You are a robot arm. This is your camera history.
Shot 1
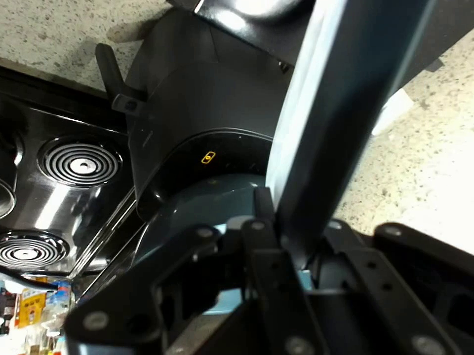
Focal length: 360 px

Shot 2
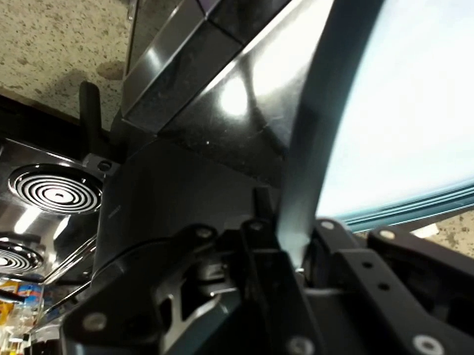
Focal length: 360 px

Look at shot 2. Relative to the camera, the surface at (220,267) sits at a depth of 12.0 cm.
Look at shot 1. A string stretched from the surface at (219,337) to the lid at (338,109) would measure 6.2 cm.
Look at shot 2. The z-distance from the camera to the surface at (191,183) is 39.2 cm.
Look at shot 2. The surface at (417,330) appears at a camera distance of 7.5 cm.
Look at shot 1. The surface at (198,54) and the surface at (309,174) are 47.0 cm apart.
